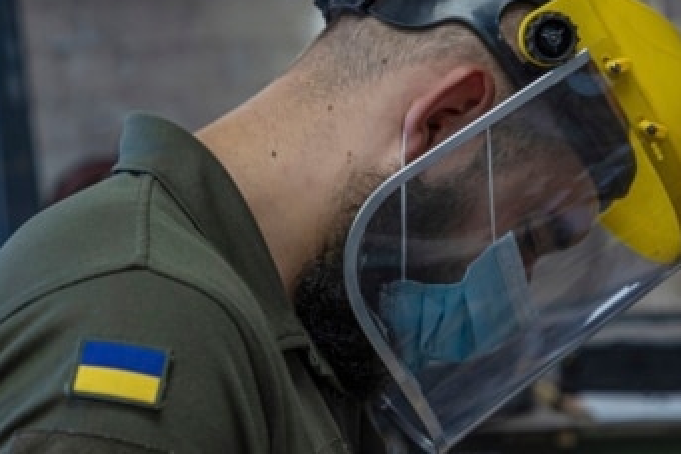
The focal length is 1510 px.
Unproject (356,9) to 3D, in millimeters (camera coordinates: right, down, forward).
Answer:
(13, -174, 1213)

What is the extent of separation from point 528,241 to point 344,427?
22 cm

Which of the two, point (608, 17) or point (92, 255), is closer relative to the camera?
point (92, 255)

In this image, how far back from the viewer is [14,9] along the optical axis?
4272 mm

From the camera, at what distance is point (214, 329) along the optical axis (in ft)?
3.13

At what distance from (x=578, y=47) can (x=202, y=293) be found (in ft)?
1.37

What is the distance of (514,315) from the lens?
1.29 metres

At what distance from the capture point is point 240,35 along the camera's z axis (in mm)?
7419

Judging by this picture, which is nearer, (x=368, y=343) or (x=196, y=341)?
(x=196, y=341)

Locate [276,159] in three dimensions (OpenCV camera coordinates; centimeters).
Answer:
(-5, -5, 118)

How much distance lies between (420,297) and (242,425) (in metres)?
0.32

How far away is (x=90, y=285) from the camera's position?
94cm

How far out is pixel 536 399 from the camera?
12.6 feet

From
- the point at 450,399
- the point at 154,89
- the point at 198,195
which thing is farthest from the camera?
the point at 154,89

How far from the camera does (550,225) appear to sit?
1262 mm

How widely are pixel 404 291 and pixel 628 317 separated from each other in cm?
314

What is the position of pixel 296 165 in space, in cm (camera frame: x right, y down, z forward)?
(-3, -5, 118)

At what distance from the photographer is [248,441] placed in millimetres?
940

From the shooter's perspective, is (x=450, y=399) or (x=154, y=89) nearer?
(x=450, y=399)

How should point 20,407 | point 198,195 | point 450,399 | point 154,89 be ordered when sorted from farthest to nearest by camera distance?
point 154,89, point 450,399, point 198,195, point 20,407

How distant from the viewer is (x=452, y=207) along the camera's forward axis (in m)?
1.19

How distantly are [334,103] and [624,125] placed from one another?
0.24 metres

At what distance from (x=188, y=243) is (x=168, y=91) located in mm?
6480
